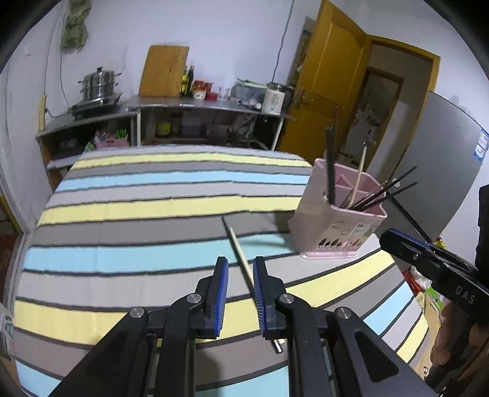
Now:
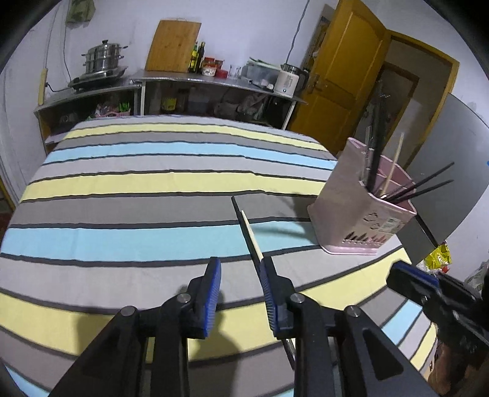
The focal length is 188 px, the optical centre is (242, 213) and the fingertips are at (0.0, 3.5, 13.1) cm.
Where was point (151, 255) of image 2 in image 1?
[159, 266]
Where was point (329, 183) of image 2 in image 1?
[304, 198]
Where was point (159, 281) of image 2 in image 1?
[167, 285]
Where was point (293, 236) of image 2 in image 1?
[275, 246]
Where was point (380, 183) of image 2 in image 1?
[348, 194]
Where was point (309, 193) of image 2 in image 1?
[289, 208]
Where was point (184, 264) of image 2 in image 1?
[186, 271]
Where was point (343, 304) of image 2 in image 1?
[323, 301]
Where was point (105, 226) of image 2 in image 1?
[121, 244]
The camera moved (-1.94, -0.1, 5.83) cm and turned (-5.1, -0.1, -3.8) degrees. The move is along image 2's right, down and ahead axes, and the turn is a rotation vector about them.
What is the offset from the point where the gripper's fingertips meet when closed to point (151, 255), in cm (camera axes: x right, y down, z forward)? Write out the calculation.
Same point in image 1: (159, 266)
Lens distortion: too large to triangulate
Estimated depth: about 18.1 cm
Right of the camera: about -9.7 cm
Down from the camera: about 4.5 cm
From the fingertips = (right, down, depth) - fingertips = (-9.7, 4.5, 18.1) - (0.0, 3.5, 13.1) = (-9.7, 1.0, 5.0) cm
Would the fingertips close on that exact spot? no
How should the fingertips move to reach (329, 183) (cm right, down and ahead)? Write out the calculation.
Same point in image 1: (304, 198)
Lens distortion: too large to triangulate
Estimated depth: about 25.8 cm
Right of the camera: about 13.0 cm
Down from the camera: about -4.5 cm
From the fingertips = (right, down, depth) - fingertips = (13.0, -4.5, 25.8) - (0.0, 3.5, 13.1) = (13.0, -8.0, 12.7) cm
Would the fingertips close on that exact spot? no
